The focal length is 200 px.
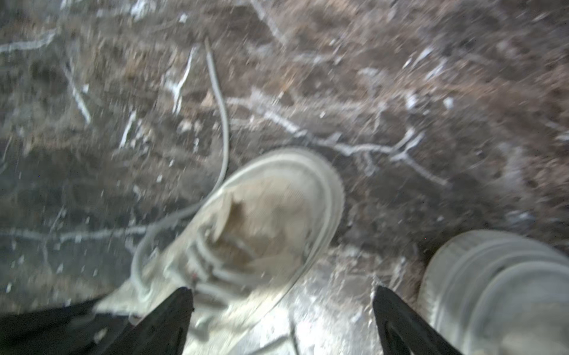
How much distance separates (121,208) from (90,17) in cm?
23.6

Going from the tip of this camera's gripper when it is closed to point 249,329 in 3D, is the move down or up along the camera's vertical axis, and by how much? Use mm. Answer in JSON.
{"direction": "down", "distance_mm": 42}

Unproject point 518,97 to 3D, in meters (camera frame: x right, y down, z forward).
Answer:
(0.203, -0.068, 0.170)

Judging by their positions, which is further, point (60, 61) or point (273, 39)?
point (60, 61)

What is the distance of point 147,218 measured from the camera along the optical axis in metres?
0.21

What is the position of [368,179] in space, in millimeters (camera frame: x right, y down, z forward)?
(79, -2, 181)

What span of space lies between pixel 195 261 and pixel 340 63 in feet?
0.67

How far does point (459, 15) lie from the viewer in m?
0.18

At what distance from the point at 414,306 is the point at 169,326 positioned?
18.1cm

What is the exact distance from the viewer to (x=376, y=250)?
0.17m

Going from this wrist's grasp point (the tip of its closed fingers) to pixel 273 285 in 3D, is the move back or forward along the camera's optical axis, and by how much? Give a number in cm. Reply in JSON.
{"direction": "forward", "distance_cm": 3.7}

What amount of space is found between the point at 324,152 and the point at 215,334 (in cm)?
15.7

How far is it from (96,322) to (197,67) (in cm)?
22.2

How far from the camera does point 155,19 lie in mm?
237

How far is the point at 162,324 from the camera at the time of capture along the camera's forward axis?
2.84 inches

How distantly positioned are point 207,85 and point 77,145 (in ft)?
0.56

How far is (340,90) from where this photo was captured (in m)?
0.19

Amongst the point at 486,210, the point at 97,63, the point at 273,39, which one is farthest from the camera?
the point at 97,63

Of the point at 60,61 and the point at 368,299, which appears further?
the point at 60,61

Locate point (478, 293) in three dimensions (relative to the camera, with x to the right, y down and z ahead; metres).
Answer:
(0.118, 0.062, 0.119)

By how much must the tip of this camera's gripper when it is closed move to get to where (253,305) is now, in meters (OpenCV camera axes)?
(-0.019, 0.024, 0.035)

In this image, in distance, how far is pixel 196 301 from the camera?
0.12 metres

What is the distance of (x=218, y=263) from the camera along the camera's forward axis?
0.13m

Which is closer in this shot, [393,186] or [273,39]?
[393,186]

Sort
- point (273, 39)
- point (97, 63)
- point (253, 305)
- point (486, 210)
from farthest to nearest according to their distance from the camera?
point (97, 63)
point (273, 39)
point (486, 210)
point (253, 305)

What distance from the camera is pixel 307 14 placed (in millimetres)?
209

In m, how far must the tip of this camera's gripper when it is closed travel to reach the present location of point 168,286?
0.08
